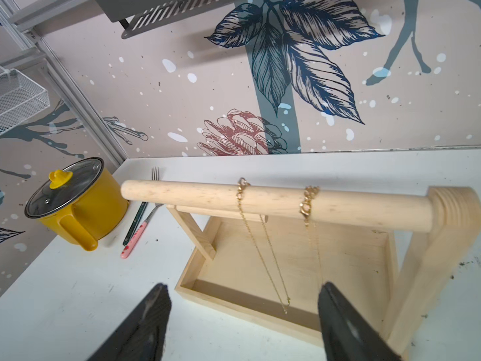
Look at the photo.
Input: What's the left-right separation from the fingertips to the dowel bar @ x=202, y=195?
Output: left by 31 mm
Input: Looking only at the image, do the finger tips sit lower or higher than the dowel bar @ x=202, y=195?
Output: lower
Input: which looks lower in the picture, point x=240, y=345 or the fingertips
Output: point x=240, y=345
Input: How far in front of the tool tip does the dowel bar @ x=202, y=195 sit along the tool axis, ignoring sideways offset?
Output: around 76 mm
